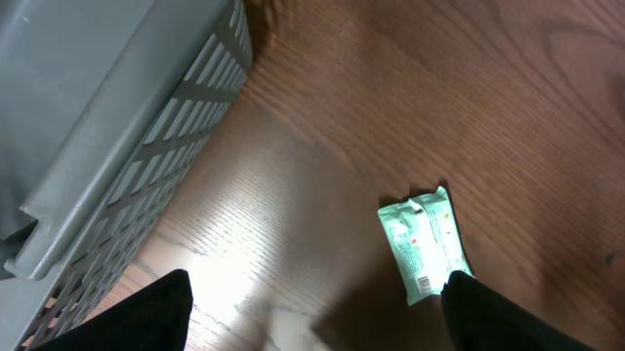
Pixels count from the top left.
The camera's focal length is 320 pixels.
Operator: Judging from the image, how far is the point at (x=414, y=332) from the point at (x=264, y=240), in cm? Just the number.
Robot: 23
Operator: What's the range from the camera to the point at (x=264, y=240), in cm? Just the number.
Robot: 39
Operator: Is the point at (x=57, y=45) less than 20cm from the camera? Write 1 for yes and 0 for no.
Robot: 0
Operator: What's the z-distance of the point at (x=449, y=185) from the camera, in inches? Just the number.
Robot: 15
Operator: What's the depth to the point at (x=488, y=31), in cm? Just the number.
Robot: 36
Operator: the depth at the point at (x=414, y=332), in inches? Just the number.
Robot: 16
